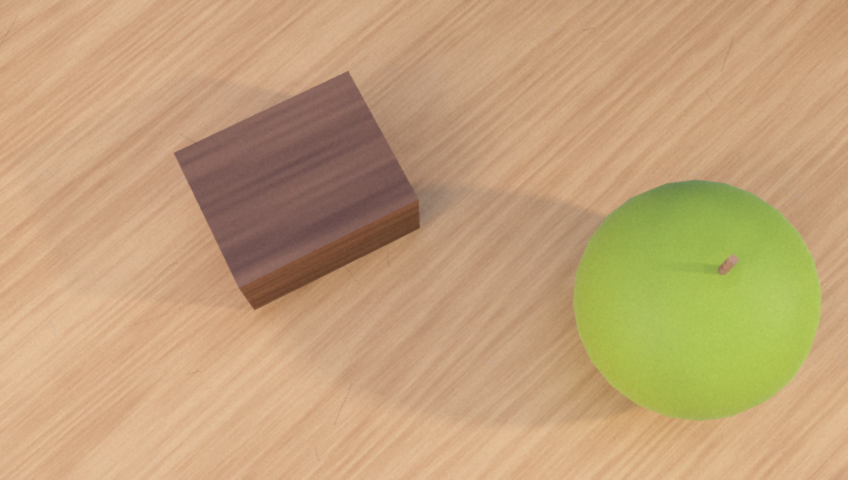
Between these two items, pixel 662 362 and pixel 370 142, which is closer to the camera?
pixel 662 362

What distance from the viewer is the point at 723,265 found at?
26.5 cm

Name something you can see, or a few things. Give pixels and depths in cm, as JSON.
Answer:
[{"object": "block", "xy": [300, 190], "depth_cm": 31.4}]

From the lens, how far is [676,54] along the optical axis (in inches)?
14.06

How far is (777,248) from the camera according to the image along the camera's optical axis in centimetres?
27.5

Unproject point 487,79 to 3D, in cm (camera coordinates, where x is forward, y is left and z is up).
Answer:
(35.5, -2.1, 5.4)

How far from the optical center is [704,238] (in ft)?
0.898

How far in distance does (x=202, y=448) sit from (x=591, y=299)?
12.6cm

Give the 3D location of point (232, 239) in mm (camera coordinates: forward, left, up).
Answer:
(310, 56, 0)

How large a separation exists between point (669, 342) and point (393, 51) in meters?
0.145

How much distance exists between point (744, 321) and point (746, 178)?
0.089 meters

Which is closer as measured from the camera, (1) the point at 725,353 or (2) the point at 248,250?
(1) the point at 725,353

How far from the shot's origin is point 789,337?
10.76 inches

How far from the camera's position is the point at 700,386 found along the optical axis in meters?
0.274

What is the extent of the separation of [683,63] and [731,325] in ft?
0.394

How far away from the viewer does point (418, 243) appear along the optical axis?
338mm

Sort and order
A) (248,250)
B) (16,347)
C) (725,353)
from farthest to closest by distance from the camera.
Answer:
1. (16,347)
2. (248,250)
3. (725,353)

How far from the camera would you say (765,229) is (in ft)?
0.910
